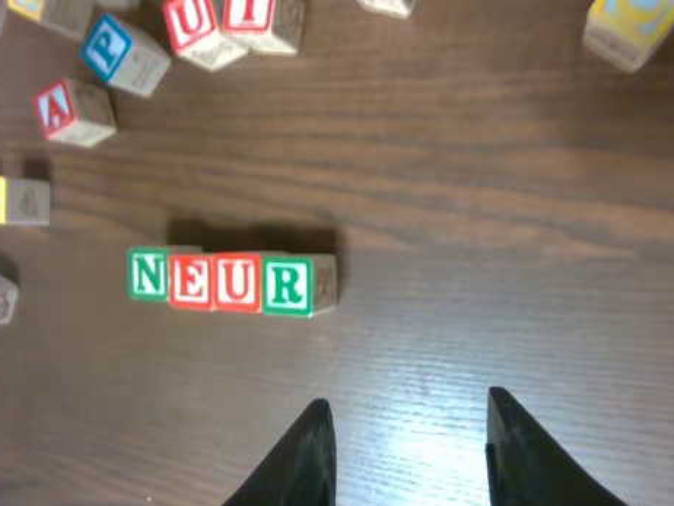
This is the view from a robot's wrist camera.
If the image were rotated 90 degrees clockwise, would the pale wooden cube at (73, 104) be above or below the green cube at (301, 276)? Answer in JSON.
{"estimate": "above"}
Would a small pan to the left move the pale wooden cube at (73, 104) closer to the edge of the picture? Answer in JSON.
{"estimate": "no"}
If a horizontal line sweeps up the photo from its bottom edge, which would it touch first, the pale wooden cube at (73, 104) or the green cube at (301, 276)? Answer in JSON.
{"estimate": "the green cube"}
